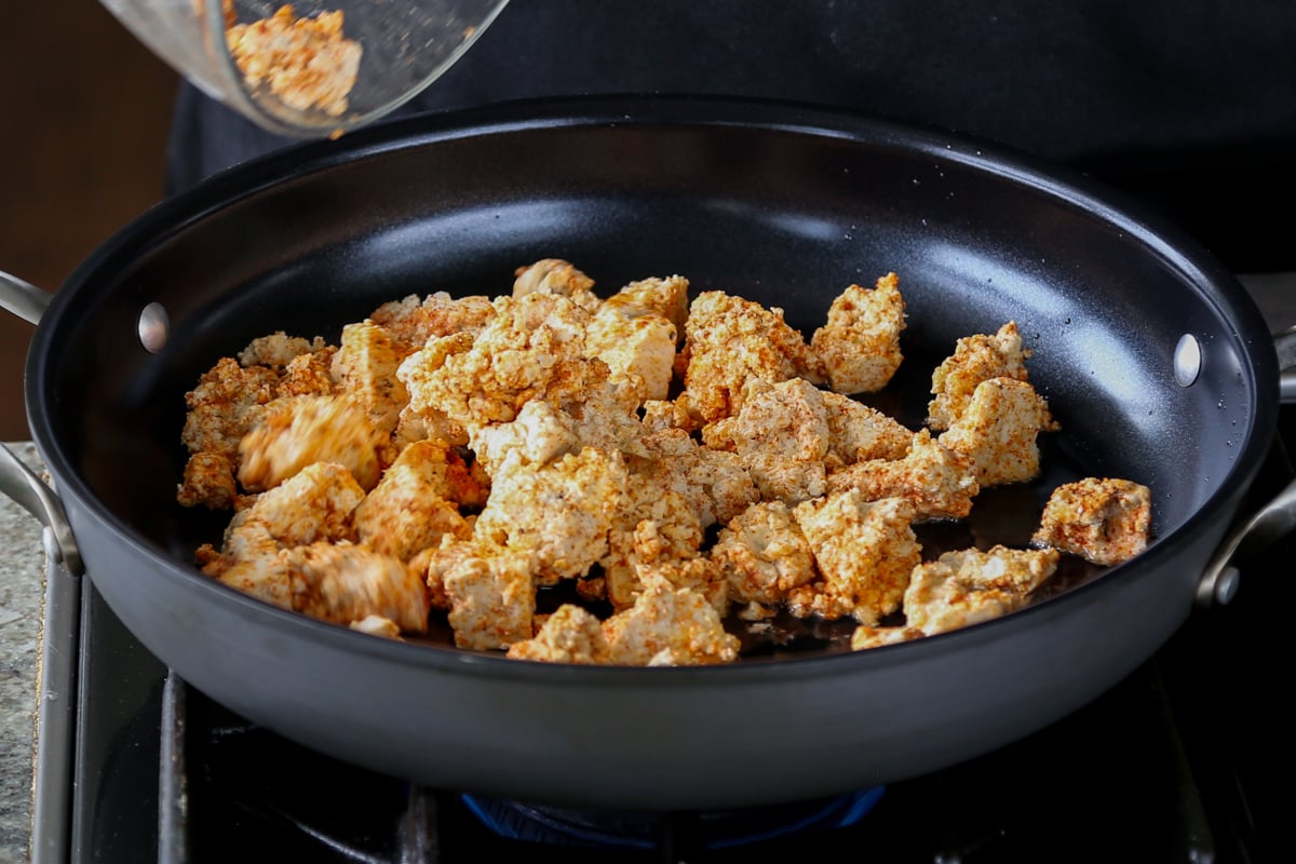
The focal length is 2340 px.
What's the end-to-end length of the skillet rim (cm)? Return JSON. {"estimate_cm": 31.9}
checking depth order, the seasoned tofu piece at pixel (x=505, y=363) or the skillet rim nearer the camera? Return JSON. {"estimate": "seasoned tofu piece"}
